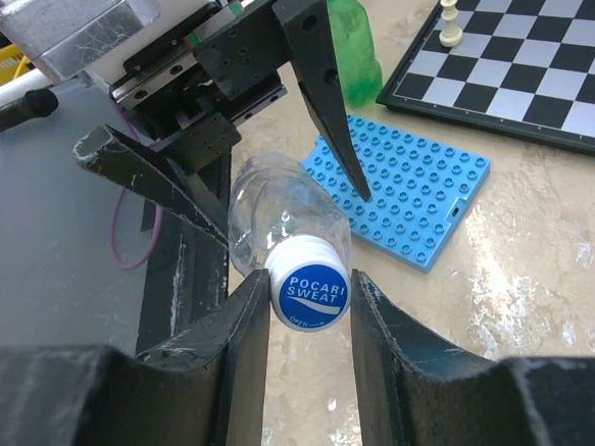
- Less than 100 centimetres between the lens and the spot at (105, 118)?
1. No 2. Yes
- 2
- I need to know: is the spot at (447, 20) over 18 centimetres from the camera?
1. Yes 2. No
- 1
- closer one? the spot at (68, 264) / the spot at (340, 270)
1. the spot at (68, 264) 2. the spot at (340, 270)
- 2
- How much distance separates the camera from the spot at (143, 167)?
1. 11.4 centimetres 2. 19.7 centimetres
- 2
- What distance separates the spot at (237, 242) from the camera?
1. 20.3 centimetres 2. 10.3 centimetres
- 1
